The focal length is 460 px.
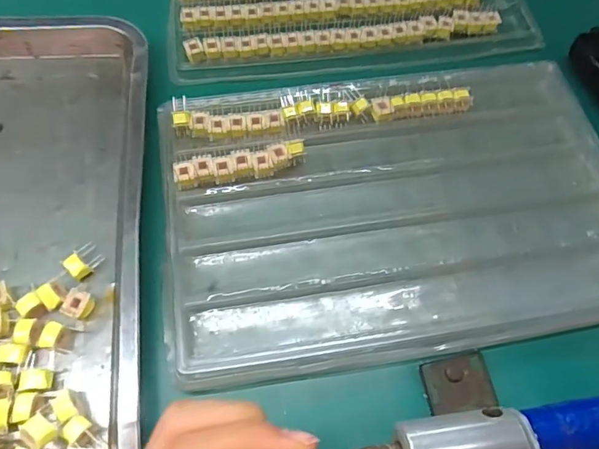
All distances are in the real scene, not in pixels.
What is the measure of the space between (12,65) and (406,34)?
0.33 m

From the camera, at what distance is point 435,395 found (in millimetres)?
285

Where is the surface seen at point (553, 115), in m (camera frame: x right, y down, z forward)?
(0.202, -0.087, 0.367)

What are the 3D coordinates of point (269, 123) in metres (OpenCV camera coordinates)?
(-0.022, -0.074, 0.337)

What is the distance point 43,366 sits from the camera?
11.10 inches

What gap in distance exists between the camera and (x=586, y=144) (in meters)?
0.35

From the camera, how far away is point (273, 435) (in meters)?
0.17

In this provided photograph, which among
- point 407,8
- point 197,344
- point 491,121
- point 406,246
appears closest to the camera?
point 197,344

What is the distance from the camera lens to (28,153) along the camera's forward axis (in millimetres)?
347

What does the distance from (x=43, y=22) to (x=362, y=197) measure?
0.29 m

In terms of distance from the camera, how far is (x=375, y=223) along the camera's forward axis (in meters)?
0.33

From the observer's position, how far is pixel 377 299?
0.30 metres

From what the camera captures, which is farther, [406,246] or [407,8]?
[407,8]

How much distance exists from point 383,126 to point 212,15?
17.7 centimetres

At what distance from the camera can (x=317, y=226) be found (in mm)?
319

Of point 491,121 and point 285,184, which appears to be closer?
point 285,184

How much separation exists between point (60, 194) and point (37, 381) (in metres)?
0.13

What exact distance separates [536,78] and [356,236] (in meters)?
0.21

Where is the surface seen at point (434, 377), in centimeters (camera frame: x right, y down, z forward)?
(8.3, 9.5, 28.9)

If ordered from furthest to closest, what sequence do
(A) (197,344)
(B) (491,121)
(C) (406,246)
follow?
(B) (491,121)
(C) (406,246)
(A) (197,344)

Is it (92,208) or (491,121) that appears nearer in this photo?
(92,208)

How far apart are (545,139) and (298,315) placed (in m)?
0.24

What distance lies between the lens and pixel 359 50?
1.292 ft
